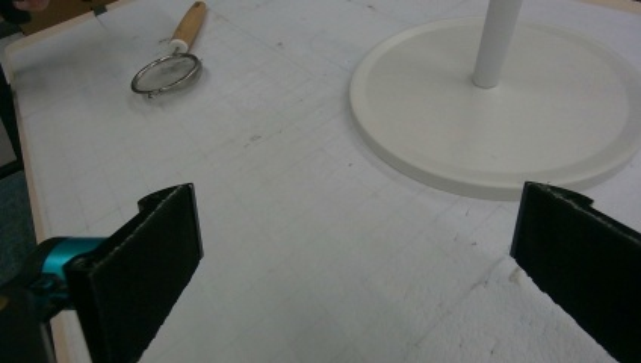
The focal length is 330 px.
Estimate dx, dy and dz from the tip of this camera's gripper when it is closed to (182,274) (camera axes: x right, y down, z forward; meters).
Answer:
(-0.045, 0.018, -0.026)

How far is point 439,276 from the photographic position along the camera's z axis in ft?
0.570

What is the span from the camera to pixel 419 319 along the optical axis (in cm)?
16.1

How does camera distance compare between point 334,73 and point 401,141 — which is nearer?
point 401,141

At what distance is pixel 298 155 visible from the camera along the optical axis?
246 millimetres

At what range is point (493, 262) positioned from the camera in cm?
17.4

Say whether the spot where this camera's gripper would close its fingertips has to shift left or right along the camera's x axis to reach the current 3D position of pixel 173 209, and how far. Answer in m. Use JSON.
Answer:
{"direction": "left", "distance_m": 0.046}

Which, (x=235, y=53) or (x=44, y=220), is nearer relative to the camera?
(x=44, y=220)

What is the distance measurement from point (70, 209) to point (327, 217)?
19.5cm

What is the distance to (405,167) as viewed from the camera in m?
0.216

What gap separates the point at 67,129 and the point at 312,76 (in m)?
0.240

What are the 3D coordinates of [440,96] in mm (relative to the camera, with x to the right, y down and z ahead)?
(92, -65, 249)

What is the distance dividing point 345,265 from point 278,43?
0.891 feet

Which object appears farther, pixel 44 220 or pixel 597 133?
pixel 44 220

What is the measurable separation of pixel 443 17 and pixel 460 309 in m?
0.305

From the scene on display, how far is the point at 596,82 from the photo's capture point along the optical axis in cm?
23.4

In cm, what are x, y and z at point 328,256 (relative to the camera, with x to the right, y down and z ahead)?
(0.5, 4.3, 19.0)

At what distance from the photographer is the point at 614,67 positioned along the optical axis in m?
0.241

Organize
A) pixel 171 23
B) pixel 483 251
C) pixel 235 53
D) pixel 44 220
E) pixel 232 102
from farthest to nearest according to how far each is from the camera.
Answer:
pixel 171 23
pixel 235 53
pixel 232 102
pixel 44 220
pixel 483 251

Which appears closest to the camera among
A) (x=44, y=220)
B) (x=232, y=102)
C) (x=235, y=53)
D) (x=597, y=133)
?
(x=597, y=133)

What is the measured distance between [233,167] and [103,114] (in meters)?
0.172

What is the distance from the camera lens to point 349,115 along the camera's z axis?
266mm

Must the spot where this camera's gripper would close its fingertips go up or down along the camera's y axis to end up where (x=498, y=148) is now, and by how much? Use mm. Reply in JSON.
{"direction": "up", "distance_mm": 27}

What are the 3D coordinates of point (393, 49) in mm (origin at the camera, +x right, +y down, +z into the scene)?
(68, -121, 300)

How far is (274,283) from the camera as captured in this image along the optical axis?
184 millimetres

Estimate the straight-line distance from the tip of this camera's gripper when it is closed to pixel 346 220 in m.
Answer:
0.094

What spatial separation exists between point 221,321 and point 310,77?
0.221m
